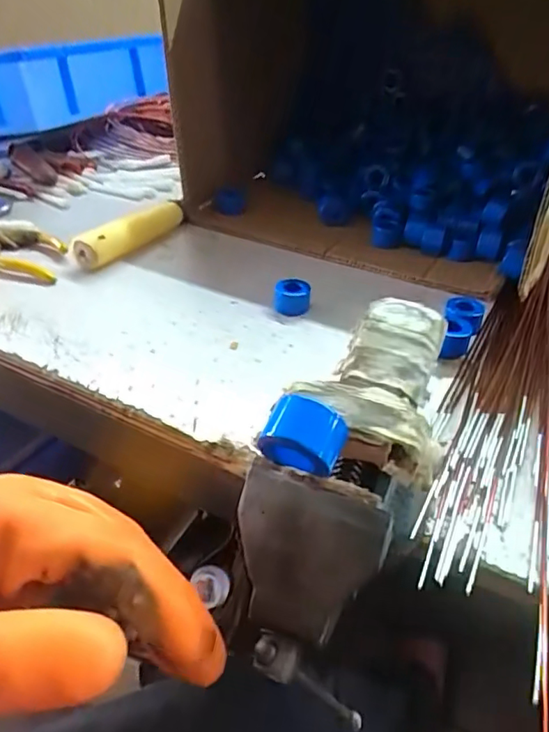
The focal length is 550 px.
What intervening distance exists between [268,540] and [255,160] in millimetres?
551

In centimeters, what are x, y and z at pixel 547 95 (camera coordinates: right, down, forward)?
(31.5, -31.2, 63.5)

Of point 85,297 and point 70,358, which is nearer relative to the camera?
point 70,358

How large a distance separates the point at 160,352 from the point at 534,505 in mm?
247

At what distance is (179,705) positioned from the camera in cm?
42.8

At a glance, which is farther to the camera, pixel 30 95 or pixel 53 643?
pixel 30 95

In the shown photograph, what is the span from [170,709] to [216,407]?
264mm

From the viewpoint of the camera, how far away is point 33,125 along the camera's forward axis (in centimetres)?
67.6

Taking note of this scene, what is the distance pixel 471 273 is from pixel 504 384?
0.533 ft

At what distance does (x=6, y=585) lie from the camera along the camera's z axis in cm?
19.3

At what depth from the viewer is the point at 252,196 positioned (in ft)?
2.319

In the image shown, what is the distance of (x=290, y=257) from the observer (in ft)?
1.687

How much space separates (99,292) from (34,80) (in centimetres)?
37.2

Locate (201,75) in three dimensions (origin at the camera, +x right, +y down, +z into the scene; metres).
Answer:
(-0.086, -0.343, 0.650)

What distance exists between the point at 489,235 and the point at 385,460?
0.356m

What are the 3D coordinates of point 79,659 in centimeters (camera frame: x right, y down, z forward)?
(-6.2, 9.3, 17.4)

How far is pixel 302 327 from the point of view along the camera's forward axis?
406 mm

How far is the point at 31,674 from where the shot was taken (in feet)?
0.560

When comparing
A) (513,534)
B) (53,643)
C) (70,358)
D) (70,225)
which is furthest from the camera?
(70,225)

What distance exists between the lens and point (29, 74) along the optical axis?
650 millimetres

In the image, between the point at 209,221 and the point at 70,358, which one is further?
the point at 209,221

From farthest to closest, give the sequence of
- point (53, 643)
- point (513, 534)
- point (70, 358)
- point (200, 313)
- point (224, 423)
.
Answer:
point (200, 313) → point (70, 358) → point (224, 423) → point (513, 534) → point (53, 643)

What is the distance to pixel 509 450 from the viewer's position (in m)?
0.302
